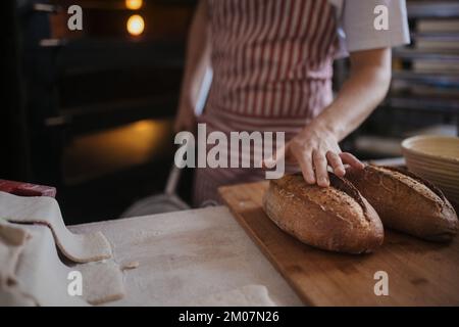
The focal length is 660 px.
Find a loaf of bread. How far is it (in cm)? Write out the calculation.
Location: (324, 215)
Opposite edges: (266, 193), (383, 235)
Size in pixels = √((383 - 266)² + (235 - 193)²) = 124 px
Actual size ≈ 22.0 cm
Depth = focal length × actual size / size in pixels = 660 × 22.0 / 124 = 117.1 cm
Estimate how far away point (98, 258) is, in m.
1.143
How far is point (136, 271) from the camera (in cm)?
112.9
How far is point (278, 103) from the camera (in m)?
1.673
